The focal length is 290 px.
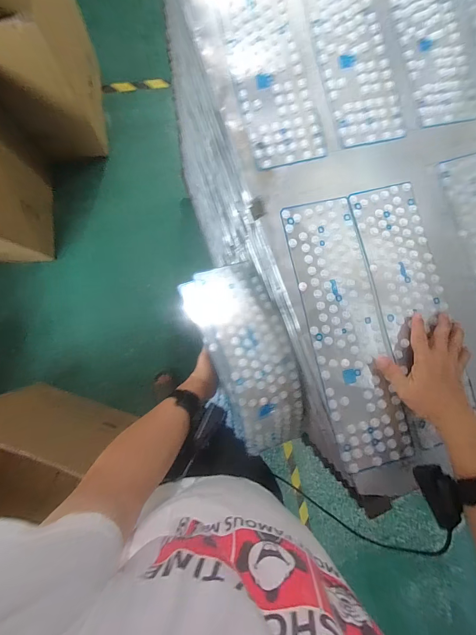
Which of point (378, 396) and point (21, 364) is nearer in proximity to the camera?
point (378, 396)

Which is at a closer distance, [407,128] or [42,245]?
[407,128]

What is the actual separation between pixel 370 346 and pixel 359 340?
20 millimetres

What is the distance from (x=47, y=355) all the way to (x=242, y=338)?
1.327 meters

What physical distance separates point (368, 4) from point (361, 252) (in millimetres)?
418

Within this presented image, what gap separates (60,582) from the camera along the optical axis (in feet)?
0.685

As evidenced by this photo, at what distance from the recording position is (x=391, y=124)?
1.562 feet

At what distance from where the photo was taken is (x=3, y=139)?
1.040 metres

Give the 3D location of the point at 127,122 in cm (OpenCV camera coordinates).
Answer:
(-54.4, -96.2, 138.5)

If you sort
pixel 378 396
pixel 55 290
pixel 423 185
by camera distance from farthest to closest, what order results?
1. pixel 55 290
2. pixel 423 185
3. pixel 378 396

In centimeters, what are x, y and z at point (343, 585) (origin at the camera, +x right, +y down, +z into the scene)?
(10.7, 27.4, 30.4)

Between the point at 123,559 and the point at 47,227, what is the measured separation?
1453 millimetres

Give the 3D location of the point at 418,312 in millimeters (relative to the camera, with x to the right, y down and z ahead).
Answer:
(292, -8, 468)

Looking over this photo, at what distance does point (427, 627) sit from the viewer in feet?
4.354

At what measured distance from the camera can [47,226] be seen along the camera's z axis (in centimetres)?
135.1

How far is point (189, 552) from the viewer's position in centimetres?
26.0

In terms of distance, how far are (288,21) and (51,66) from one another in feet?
2.728

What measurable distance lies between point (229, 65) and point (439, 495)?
2.280 feet

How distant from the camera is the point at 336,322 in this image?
459 millimetres

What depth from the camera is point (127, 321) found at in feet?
5.035

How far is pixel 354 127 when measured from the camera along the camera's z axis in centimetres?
46.6

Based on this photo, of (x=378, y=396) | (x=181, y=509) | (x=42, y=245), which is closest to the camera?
(x=181, y=509)

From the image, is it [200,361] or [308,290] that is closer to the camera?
[308,290]
